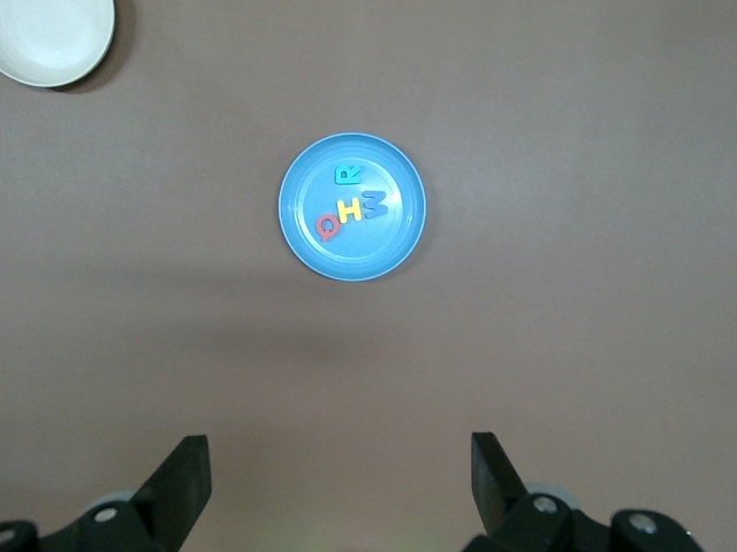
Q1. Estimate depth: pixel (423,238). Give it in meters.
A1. Depth: 0.625m.

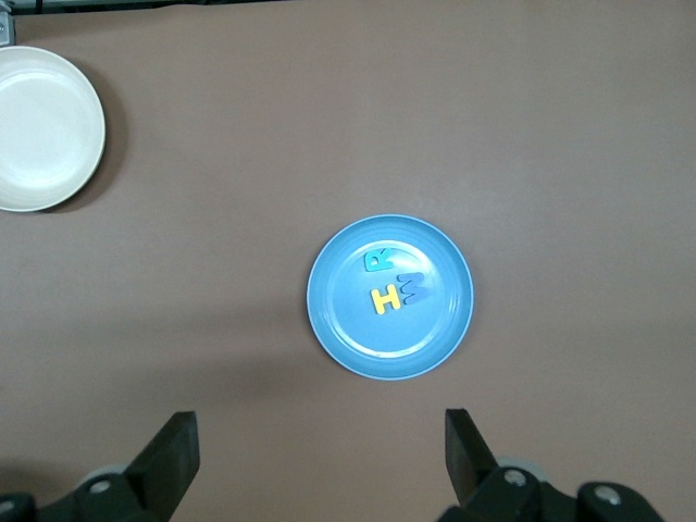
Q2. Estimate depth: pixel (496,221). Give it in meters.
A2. Depth: 0.526m.

